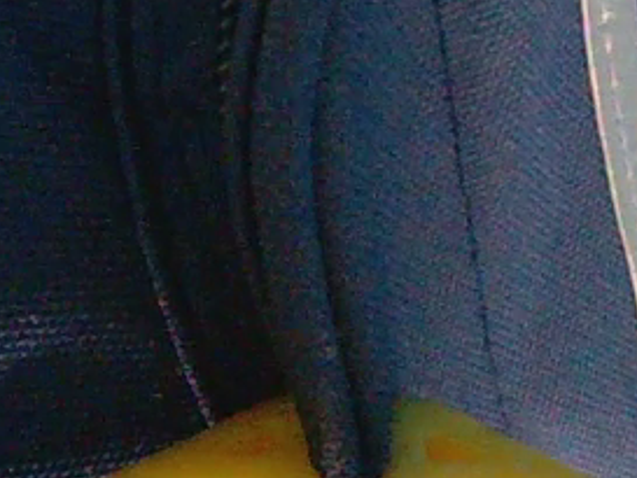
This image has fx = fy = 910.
The range from the camera to the point at (8,61) is 9 cm.
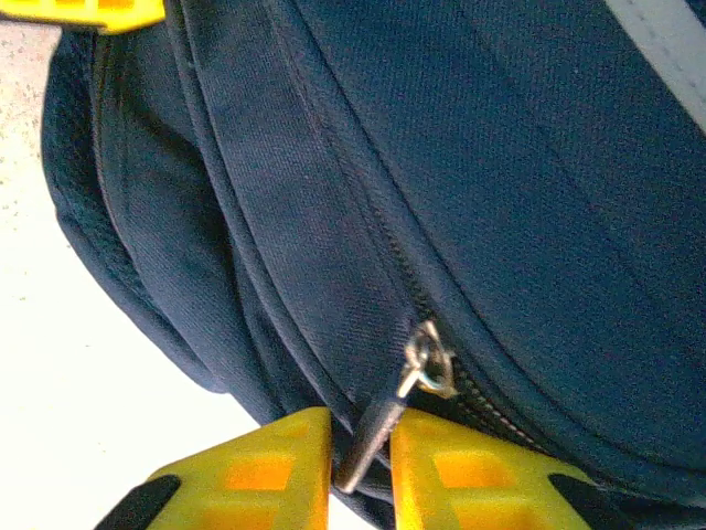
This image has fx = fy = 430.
The range from the camera to the point at (127,457) is 19 cm.
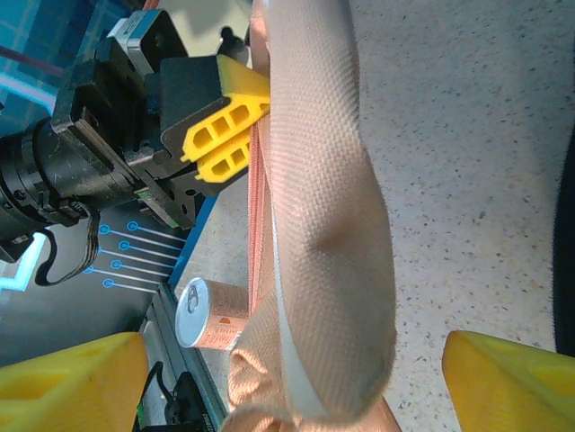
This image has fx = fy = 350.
The range from the camera to the point at (177,381) is 47 cm.
